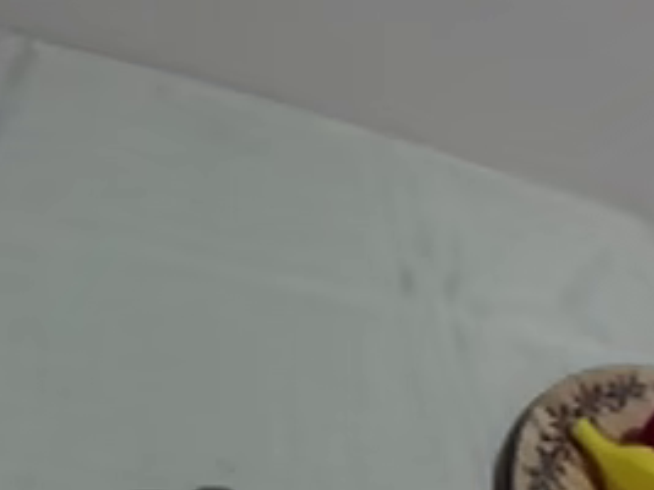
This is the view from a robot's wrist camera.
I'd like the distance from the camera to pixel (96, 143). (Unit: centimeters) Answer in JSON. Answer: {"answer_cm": 55.7}
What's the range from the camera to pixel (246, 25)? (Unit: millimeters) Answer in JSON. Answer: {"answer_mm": 662}
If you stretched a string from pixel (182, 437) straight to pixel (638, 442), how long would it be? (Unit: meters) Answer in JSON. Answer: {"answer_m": 0.253}
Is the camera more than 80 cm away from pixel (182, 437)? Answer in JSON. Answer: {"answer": false}
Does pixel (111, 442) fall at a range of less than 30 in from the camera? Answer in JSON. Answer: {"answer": true}
